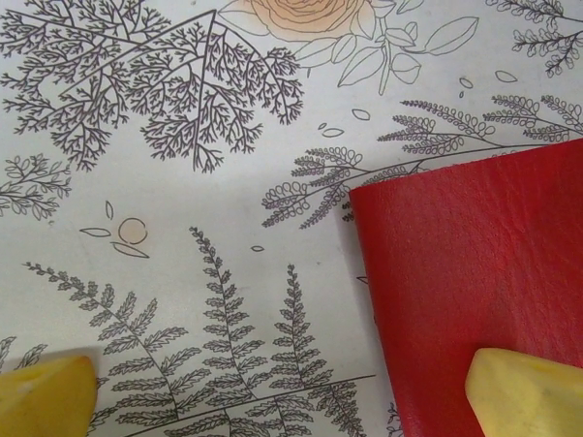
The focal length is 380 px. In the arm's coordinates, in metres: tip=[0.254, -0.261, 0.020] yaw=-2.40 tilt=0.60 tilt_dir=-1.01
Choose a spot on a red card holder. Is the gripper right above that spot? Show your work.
Red card holder: at (472, 246)
Going straight down, the gripper lands at: (280, 365)
Offset right in the picture ~ 0.048 m
Offset up in the picture ~ 0.030 m
Picture right, in the arm's axes = (cos(yaw), sin(yaw)) = (cos(-2.40), sin(-2.40)) = (-0.737, -0.675)
Picture up, in the arm's axes = (-sin(yaw), cos(yaw)) = (0.675, -0.737)
Move = offset right * picture right + offset up * picture up = 0.048 * (-0.737, -0.675) + 0.030 * (0.675, -0.737) = (-0.015, -0.055) m
New position = tip + move = (0.254, -0.261) + (-0.015, -0.055) = (0.239, -0.316) m
Length of the move = sqrt((-0.015)**2 + (-0.055)**2) = 0.057 m
Lined up (within 0.02 m)? 0.057 >= 0.02, so no
